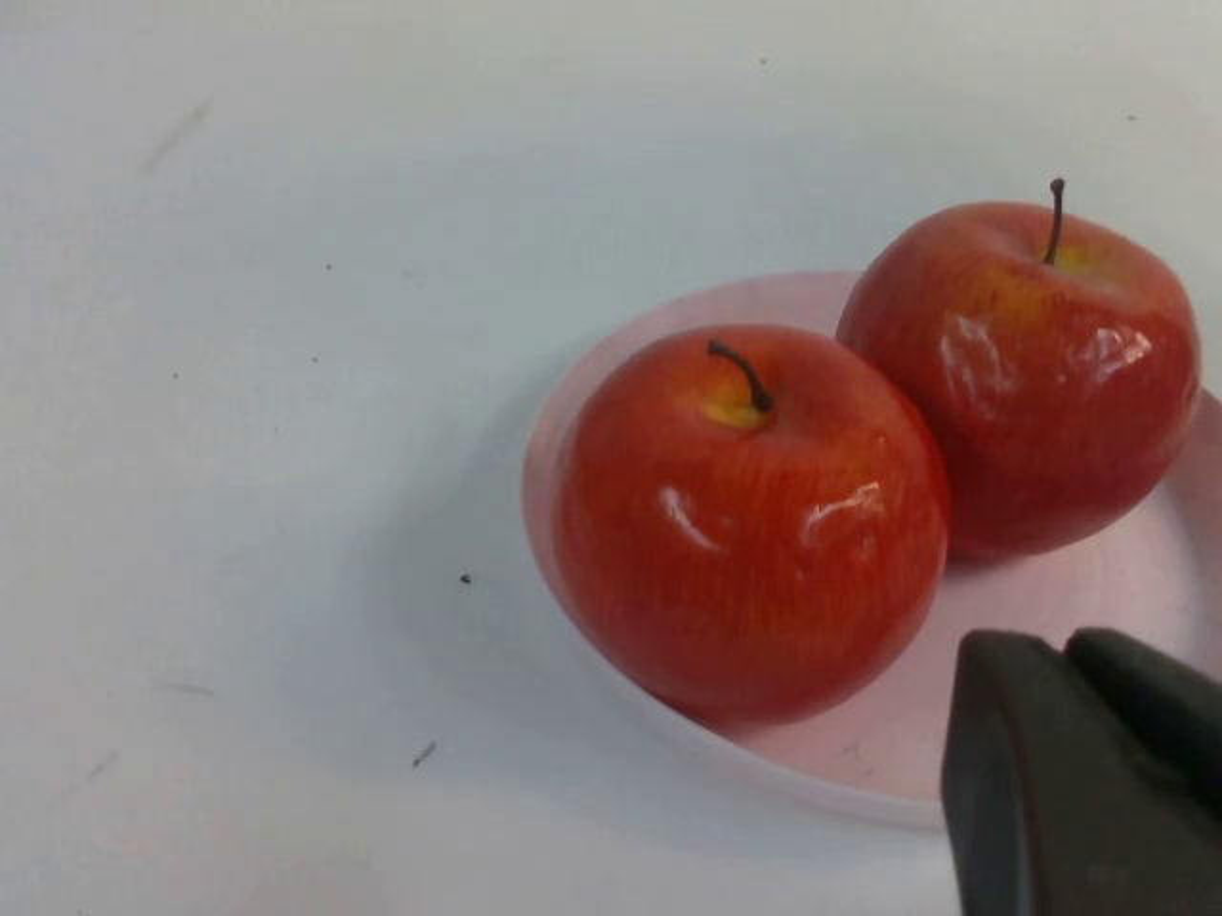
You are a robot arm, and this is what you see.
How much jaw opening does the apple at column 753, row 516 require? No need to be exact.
8 centimetres

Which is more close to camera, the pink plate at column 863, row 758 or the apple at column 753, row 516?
the apple

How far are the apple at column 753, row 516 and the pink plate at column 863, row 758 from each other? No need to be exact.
7 centimetres

